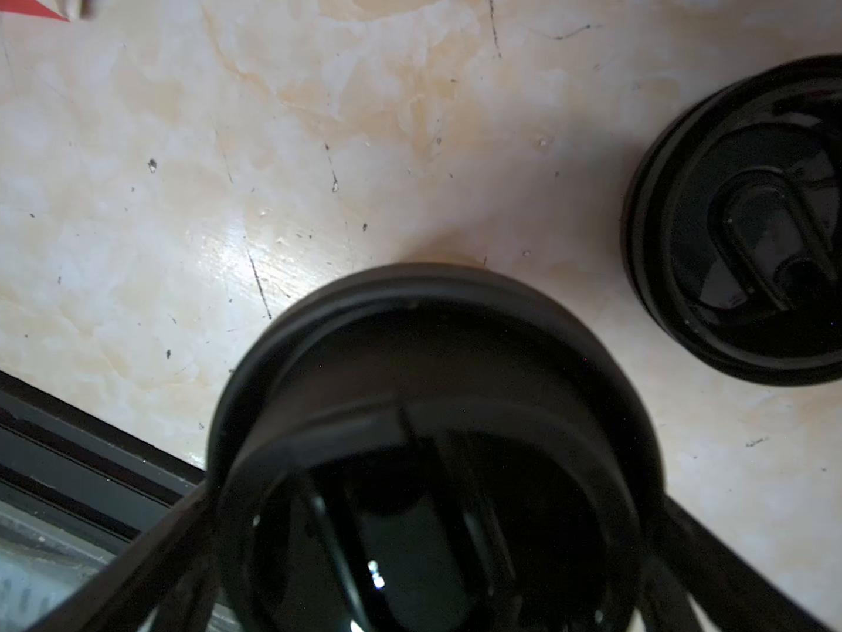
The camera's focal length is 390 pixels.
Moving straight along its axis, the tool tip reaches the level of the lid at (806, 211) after 64 mm.
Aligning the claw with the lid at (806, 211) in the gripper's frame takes 126 mm right and 47 mm up.
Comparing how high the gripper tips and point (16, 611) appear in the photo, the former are higher.
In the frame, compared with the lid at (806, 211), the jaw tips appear lower.
